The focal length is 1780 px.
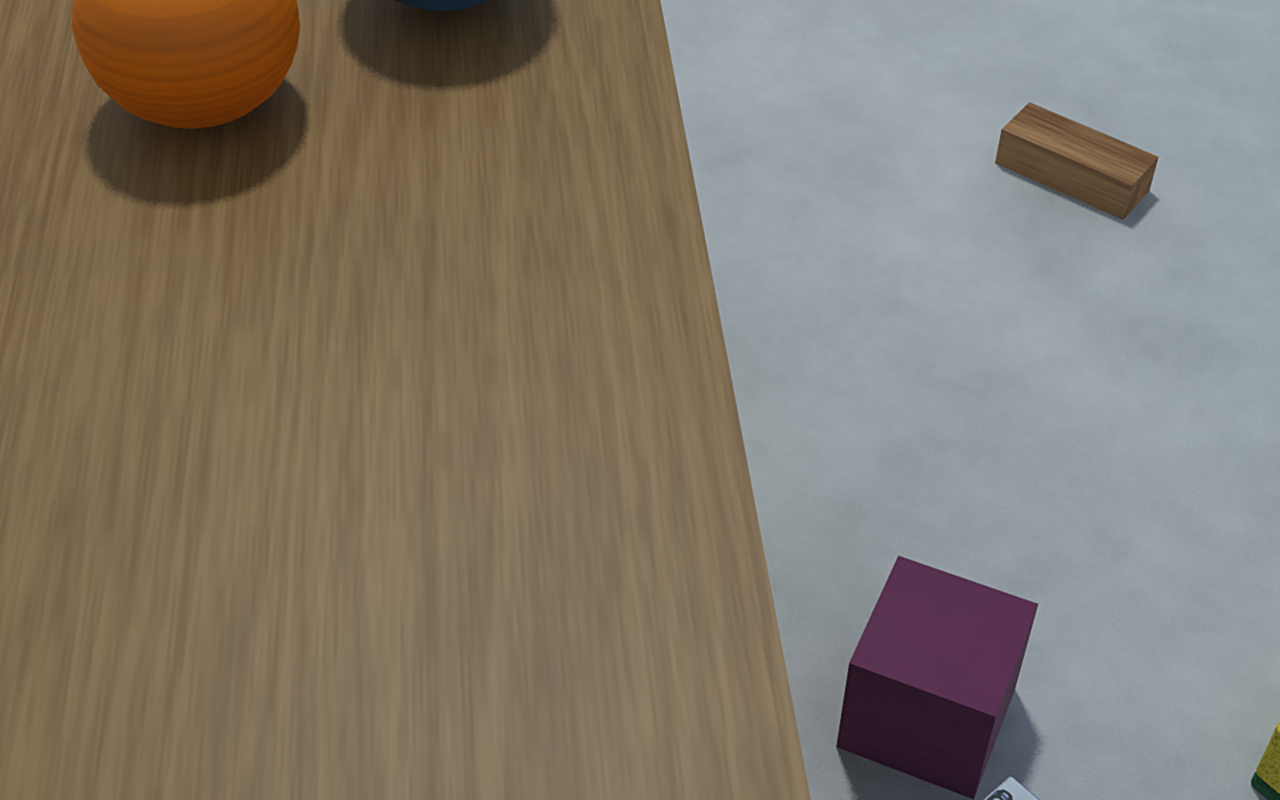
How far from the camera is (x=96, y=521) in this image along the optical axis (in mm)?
404

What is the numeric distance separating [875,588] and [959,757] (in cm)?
8.9

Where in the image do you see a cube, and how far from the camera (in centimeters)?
(934, 675), 56.5 centimeters

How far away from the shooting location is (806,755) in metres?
0.601

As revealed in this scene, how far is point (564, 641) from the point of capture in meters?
0.382

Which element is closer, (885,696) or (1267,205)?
(885,696)

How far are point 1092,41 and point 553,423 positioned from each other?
56.0 centimetres

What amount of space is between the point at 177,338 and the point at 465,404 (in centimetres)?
7.7

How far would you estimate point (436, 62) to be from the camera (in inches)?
20.81

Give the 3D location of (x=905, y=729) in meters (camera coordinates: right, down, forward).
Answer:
(0.087, 0.108, 0.579)

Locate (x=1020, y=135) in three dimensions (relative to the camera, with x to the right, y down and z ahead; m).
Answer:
(0.173, -0.120, 0.806)

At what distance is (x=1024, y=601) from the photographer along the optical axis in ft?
1.922

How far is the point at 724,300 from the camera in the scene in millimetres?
758

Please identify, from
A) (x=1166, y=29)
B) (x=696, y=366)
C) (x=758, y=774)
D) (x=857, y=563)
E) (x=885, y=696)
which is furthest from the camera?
(x=1166, y=29)

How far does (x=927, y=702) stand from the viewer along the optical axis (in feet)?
1.852

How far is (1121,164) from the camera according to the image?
79.2 cm

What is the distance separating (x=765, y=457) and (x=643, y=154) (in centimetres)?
22.2

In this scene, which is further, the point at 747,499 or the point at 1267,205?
the point at 1267,205
